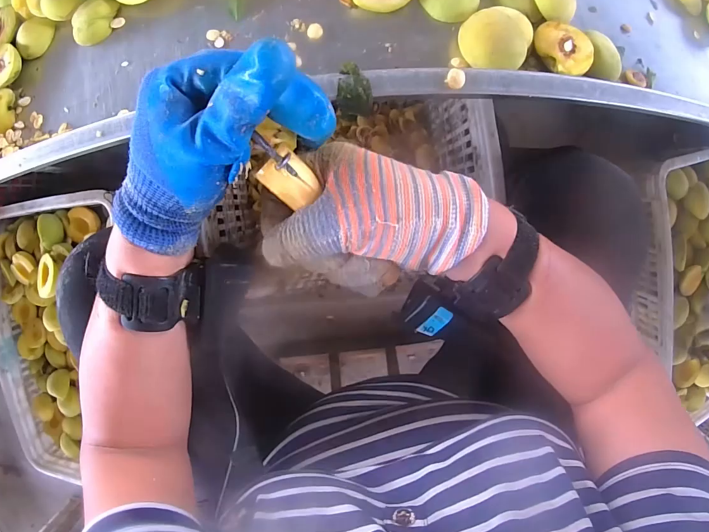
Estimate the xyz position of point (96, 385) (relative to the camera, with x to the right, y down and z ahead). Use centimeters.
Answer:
(-16.7, 7.9, 20.6)

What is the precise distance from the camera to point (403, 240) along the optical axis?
209 millimetres

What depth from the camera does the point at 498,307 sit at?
0.239 metres

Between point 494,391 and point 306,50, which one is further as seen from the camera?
point 494,391

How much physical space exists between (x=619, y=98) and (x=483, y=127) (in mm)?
172

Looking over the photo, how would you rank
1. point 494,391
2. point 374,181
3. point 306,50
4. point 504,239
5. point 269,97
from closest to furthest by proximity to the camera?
point 269,97 < point 374,181 < point 504,239 < point 306,50 < point 494,391

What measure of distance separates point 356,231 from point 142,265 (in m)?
0.124

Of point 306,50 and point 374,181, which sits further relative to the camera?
point 306,50

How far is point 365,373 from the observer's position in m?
0.768

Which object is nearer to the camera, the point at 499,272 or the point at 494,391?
the point at 499,272

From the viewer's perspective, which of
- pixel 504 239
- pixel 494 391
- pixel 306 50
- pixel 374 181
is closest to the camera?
pixel 374 181

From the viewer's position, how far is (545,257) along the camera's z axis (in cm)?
23.0

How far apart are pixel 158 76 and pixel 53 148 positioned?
0.209 metres

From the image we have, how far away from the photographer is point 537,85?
0.262m

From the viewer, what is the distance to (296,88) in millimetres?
170

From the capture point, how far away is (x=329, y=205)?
0.204m

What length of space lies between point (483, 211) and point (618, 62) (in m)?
0.270

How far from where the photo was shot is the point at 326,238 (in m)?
0.206

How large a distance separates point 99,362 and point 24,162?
0.743 ft

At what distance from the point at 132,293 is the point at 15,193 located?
59.2 centimetres

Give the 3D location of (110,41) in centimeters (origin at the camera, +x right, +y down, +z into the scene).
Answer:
(-24.3, -23.6, 29.4)

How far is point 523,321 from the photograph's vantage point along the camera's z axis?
0.788 ft

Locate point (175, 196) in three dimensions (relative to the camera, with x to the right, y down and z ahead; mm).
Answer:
(-89, -36, 179)
